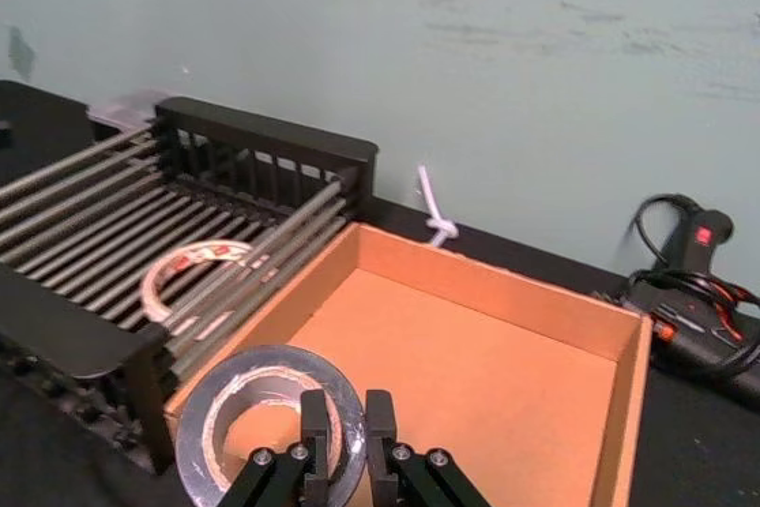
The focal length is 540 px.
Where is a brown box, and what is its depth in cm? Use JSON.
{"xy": [510, 371], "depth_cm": 33.1}
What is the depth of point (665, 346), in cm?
32.1
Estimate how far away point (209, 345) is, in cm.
28.3
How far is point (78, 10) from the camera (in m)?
0.656
